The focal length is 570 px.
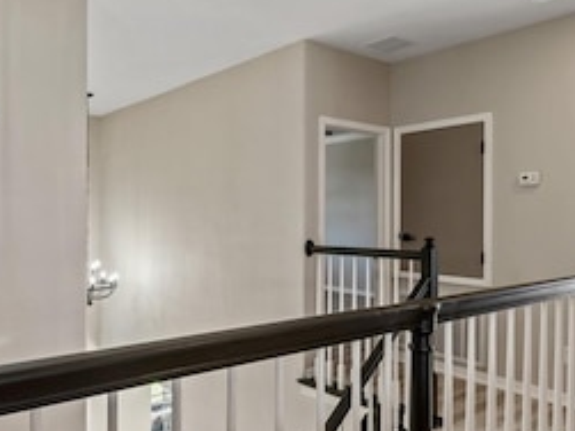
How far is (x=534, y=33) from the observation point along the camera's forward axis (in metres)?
4.13

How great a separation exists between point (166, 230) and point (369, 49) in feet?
8.55

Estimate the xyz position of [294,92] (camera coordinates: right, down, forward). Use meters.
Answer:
(0.03, -0.92, 4.29)

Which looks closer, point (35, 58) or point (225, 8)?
point (35, 58)

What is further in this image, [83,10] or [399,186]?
[399,186]

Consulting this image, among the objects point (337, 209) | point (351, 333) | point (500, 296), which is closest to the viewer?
point (351, 333)

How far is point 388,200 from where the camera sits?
4871mm

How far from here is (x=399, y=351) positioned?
2817 mm

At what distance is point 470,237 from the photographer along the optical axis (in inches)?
179

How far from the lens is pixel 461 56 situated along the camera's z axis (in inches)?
179

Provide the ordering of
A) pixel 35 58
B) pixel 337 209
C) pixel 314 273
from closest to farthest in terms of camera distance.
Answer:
1. pixel 35 58
2. pixel 314 273
3. pixel 337 209

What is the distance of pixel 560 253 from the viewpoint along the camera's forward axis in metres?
3.99

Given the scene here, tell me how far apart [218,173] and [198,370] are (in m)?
4.09

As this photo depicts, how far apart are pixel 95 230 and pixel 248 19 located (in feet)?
13.2

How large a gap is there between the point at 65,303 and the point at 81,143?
909 mm

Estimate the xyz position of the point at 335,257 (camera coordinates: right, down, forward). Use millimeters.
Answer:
(328, 312, 4268)

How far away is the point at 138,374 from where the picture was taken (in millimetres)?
891

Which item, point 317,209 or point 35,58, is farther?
point 317,209

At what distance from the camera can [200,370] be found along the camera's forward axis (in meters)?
0.96

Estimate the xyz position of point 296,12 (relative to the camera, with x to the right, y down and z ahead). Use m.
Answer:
(0.04, -1.32, 3.73)

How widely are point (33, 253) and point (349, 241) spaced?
145 inches

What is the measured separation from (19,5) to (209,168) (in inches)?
93.0

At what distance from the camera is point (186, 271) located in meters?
5.38
